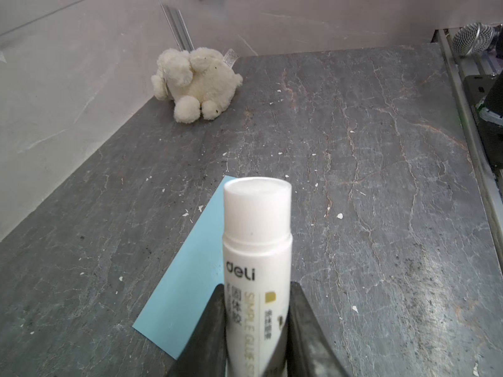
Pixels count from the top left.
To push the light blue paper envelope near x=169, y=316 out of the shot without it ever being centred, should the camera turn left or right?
right
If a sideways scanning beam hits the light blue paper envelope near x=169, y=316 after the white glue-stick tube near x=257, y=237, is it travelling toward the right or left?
left
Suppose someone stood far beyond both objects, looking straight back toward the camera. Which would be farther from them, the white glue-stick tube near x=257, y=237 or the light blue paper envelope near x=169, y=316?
the white glue-stick tube
